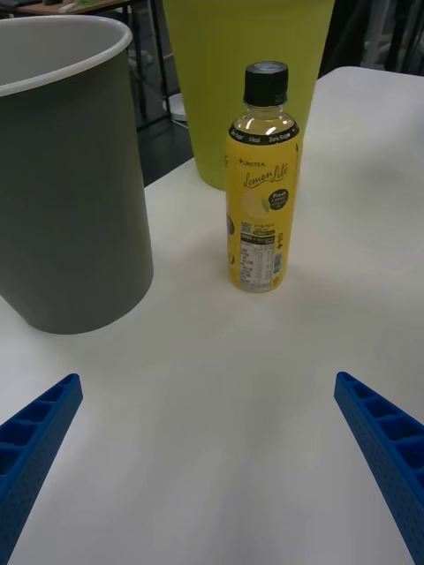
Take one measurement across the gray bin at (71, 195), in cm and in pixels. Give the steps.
True span: about 28.3 cm
Endpoints: (76, 16), (76, 333)
Span in pixels = 333 - 16 = 317 px
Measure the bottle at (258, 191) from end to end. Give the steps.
True span: about 20.6 cm
Endpoints: (249, 291), (271, 62)
Span in pixels = sqrt((271 - 249)^2 + (291 - 62)^2) = 230 px
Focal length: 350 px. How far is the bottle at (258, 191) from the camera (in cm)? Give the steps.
Depth = focal length * true span / span in pixels = 350 * 20.6 / 230 = 31.3 cm
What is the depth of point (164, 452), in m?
0.267
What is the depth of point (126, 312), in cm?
36.1
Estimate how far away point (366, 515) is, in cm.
23.1
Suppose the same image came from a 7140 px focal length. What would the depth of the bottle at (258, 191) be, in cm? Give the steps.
Depth = focal length * true span / span in pixels = 7140 * 20.6 / 230 = 639.5 cm
